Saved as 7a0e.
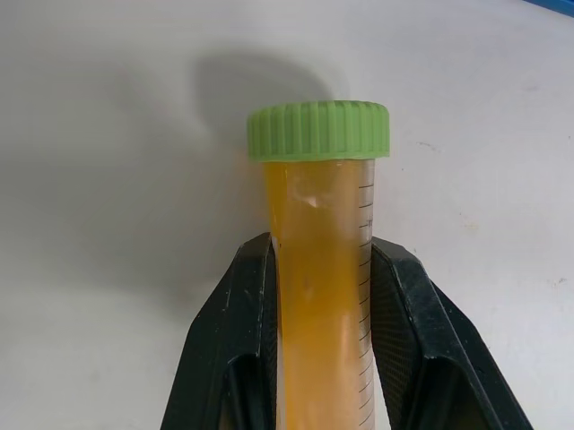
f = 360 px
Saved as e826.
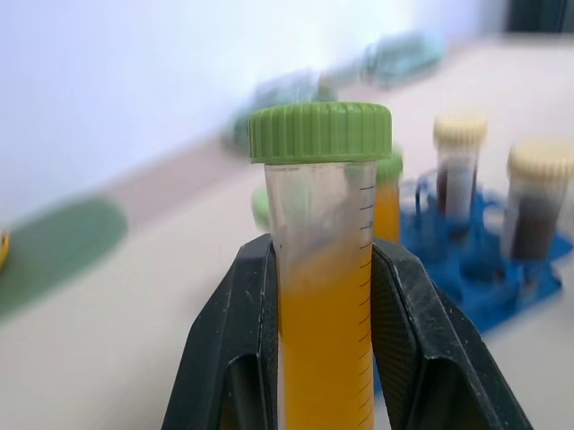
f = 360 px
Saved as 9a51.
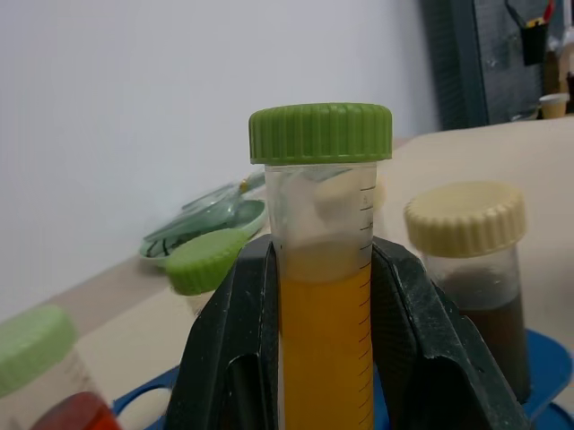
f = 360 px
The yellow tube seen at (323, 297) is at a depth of 3 inches.
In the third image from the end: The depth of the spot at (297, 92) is 4 inches.
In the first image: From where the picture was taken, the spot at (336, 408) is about 4 inches away.
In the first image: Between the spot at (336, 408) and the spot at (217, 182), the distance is 3 inches.
